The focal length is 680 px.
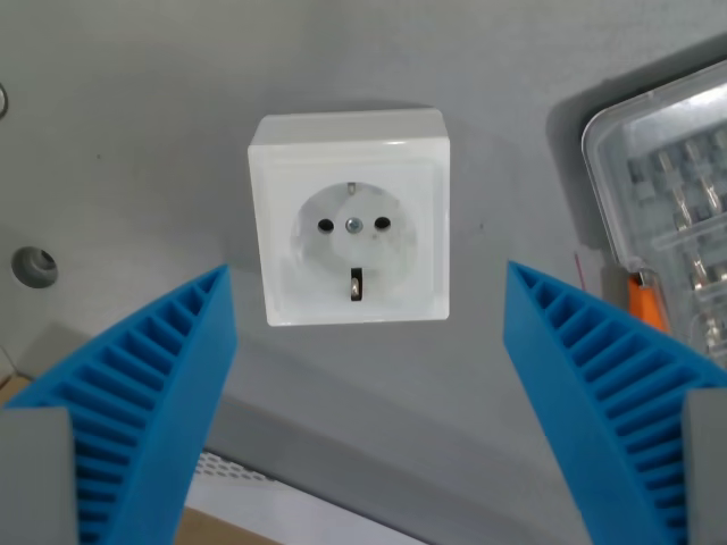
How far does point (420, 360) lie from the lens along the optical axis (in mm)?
288

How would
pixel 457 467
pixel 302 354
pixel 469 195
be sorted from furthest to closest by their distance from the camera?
1. pixel 457 467
2. pixel 302 354
3. pixel 469 195

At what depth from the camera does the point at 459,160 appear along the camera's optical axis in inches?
9.99

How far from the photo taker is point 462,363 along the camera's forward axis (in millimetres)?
289

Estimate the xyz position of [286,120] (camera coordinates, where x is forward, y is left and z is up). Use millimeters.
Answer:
(238, 28, 55)

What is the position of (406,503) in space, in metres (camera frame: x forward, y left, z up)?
(0.319, -0.018, -0.104)

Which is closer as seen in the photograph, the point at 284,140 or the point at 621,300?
the point at 284,140

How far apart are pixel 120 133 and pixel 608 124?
6.79 inches

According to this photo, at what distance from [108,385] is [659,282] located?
0.206m

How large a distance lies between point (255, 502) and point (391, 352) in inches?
3.40

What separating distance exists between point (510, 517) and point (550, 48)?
8.18 inches

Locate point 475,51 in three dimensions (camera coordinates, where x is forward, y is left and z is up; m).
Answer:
(0.238, -0.037, 0.079)

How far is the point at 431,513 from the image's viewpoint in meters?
0.321

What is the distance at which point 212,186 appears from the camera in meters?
0.259

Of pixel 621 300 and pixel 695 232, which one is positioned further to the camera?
pixel 621 300

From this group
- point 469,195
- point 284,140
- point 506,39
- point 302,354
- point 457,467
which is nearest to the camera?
point 284,140

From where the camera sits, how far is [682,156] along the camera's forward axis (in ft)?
0.783

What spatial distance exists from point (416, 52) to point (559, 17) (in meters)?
0.049

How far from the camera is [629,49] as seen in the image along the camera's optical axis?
237mm

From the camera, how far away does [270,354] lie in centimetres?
28.8

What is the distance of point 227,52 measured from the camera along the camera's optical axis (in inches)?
9.41

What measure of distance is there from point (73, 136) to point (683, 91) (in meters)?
0.214
